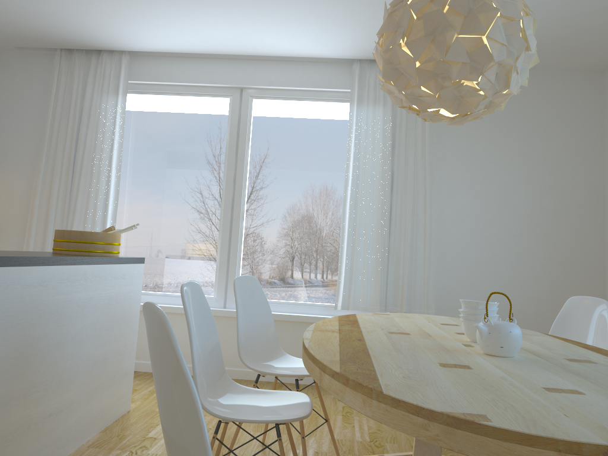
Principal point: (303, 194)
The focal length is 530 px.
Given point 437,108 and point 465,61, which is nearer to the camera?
point 465,61

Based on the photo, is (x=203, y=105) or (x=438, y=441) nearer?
(x=438, y=441)

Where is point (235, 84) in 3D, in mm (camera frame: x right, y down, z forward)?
(-598, -961, 4581)

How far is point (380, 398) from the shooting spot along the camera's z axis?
1179 mm

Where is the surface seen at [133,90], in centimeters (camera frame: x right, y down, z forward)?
(-152, -93, 470)

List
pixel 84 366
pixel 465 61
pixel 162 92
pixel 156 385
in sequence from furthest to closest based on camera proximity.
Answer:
pixel 162 92
pixel 84 366
pixel 465 61
pixel 156 385

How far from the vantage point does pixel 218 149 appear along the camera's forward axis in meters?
4.62

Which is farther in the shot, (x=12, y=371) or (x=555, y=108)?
(x=555, y=108)

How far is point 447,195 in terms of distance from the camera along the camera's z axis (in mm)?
4353

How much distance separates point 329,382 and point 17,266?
4.47 feet

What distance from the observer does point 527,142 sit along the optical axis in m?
4.37

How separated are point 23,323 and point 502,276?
11.4 feet

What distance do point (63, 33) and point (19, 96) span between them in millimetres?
827

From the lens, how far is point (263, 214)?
14.8ft

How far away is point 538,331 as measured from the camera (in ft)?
13.7

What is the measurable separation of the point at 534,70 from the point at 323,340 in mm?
3548

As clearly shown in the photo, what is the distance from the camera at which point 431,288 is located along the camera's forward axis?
4.20m

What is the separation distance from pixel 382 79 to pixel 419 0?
381 mm

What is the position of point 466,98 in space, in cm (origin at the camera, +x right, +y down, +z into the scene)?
(61, -36, 197)

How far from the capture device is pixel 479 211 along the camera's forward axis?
170 inches

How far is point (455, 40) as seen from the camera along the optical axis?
1859mm

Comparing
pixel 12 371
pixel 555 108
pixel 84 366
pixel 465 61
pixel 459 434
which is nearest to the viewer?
pixel 459 434

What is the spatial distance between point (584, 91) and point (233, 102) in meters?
2.98
